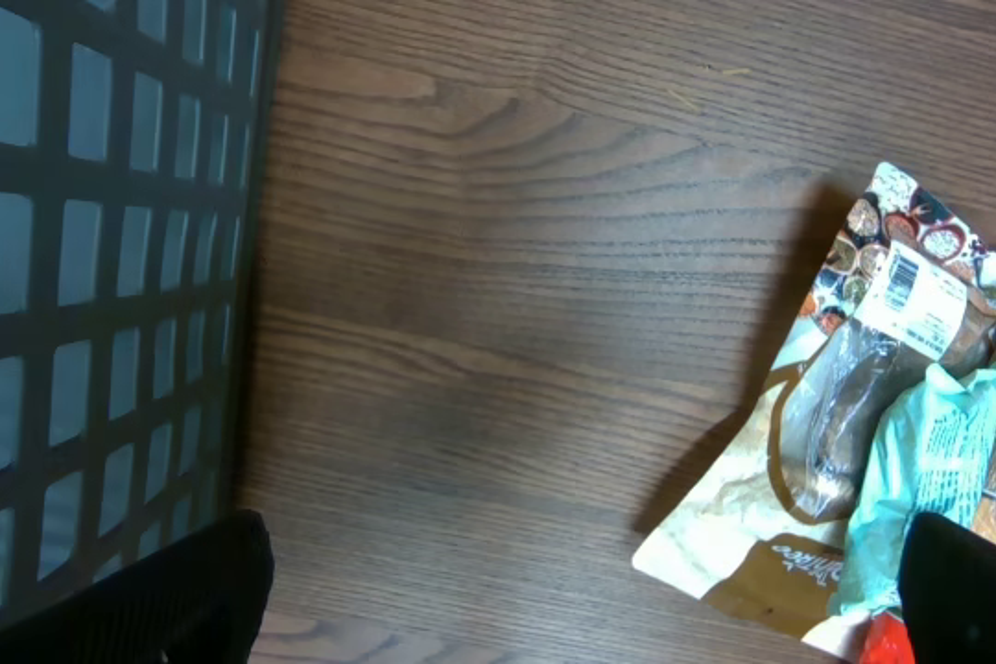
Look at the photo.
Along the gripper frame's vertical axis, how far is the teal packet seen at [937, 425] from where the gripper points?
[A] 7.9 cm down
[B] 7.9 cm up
[A]
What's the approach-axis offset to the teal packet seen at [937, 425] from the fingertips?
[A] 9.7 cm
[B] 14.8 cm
[B]
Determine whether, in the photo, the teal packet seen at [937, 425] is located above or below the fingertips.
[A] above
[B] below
[A]
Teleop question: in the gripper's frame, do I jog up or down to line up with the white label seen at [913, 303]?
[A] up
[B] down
[B]
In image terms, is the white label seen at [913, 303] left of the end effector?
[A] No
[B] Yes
[A]
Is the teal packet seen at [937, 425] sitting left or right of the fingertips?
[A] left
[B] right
[B]
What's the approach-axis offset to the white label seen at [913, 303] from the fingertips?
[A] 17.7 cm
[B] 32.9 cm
[A]
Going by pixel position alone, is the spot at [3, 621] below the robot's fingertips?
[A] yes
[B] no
[A]
